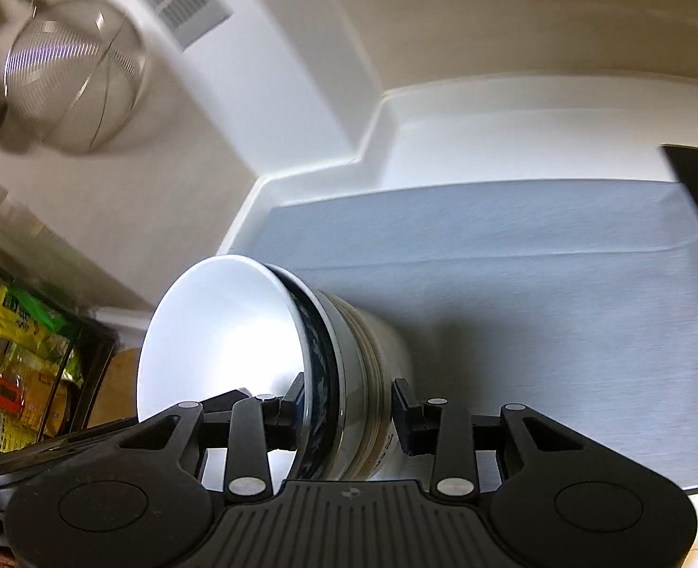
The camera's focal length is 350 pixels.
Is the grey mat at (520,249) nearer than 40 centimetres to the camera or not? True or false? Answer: True.
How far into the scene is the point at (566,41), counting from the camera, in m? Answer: 0.290 metres.
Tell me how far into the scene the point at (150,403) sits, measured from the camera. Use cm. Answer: 15.5 centimetres.
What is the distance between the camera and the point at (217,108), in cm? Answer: 36.2 centimetres.
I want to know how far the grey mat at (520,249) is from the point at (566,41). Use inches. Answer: 11.2 inches.
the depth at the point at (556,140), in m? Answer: 0.338 metres.
